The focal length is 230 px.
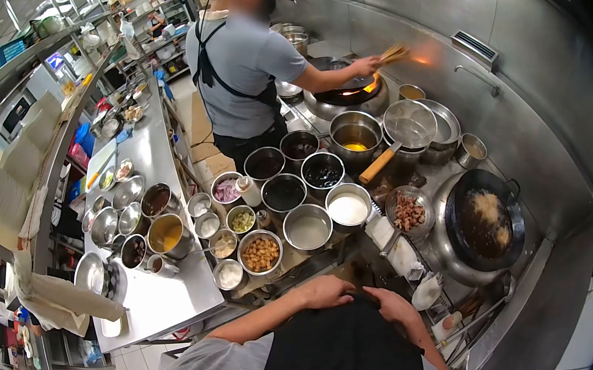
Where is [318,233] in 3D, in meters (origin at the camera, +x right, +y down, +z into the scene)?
(0.086, 0.185, 0.866)

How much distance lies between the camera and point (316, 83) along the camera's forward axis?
861 millimetres

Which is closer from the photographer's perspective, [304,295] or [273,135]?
[304,295]

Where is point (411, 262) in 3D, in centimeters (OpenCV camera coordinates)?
(43.2, 27.9, 75.1)

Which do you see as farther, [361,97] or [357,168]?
[361,97]

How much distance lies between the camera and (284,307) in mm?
436

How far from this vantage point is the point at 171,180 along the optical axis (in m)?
1.01

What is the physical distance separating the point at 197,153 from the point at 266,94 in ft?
4.74

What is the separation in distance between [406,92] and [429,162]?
0.49 metres

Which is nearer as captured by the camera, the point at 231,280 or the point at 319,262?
the point at 231,280

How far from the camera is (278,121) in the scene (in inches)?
40.65

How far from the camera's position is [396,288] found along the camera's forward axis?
0.84 metres

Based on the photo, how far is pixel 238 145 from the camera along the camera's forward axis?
39.33 inches

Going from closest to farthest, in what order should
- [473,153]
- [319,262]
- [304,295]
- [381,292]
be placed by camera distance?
1. [304,295]
2. [381,292]
3. [473,153]
4. [319,262]

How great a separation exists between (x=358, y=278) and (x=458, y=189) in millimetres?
854

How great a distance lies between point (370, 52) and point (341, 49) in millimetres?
243

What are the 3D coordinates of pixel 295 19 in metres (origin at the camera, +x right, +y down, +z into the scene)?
(0.021, -1.485, 1.686)

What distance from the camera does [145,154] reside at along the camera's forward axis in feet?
3.85

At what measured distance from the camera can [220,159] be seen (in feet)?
6.59

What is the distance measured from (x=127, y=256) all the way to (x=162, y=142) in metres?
0.68

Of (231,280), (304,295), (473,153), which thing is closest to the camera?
(304,295)

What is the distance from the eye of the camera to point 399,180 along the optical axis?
1.02 meters

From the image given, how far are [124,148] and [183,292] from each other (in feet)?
3.54
